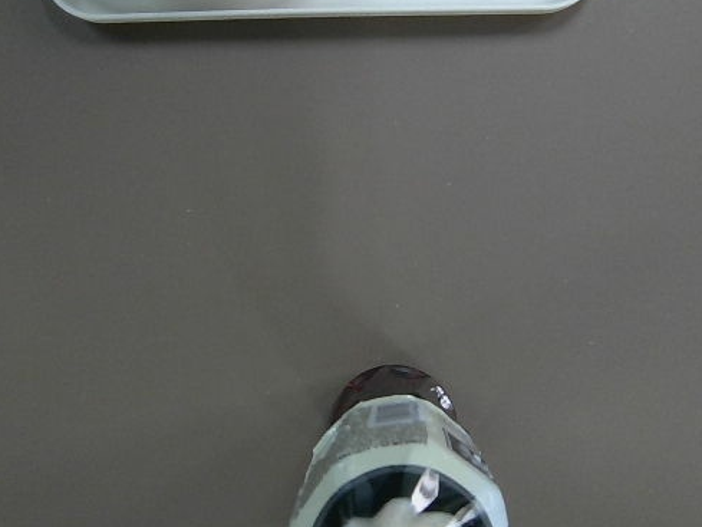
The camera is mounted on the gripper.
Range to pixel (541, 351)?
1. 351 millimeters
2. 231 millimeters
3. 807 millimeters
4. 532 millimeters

1

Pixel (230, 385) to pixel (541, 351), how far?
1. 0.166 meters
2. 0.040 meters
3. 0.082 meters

1

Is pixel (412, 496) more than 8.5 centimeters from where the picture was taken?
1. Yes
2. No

1

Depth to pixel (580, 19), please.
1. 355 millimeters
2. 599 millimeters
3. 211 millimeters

1

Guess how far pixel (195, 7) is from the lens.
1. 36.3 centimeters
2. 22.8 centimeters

1

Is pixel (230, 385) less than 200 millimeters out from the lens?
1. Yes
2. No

2

